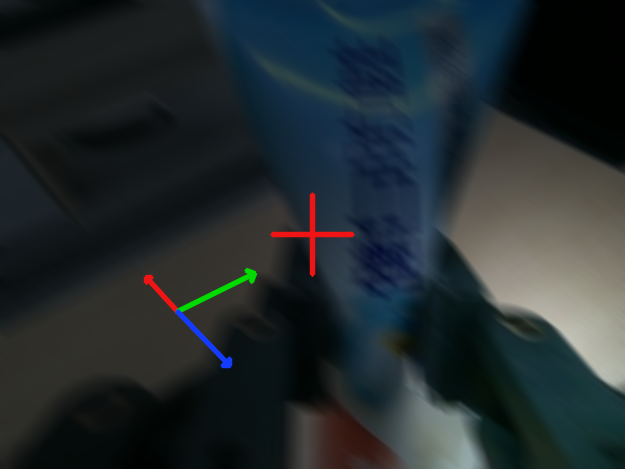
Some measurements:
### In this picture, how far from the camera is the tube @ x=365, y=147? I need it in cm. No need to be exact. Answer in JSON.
{"result_cm": 8}

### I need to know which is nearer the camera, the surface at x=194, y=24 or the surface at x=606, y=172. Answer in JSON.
{"result": "surface at x=606, y=172"}

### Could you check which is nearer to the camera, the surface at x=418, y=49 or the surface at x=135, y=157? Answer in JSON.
{"result": "surface at x=418, y=49"}

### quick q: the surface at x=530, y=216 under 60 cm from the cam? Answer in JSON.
{"result": true}

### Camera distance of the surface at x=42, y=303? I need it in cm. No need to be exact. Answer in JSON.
{"result_cm": 134}

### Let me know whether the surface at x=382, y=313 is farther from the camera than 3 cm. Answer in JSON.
{"result": true}

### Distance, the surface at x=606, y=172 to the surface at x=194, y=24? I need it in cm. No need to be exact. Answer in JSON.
{"result_cm": 130}

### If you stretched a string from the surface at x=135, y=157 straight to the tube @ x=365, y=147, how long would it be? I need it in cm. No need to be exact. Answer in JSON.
{"result_cm": 191}

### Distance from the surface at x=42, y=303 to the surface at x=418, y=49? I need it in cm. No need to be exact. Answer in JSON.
{"result_cm": 155}

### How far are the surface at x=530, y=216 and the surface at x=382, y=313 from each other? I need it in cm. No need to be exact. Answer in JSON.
{"result_cm": 41}

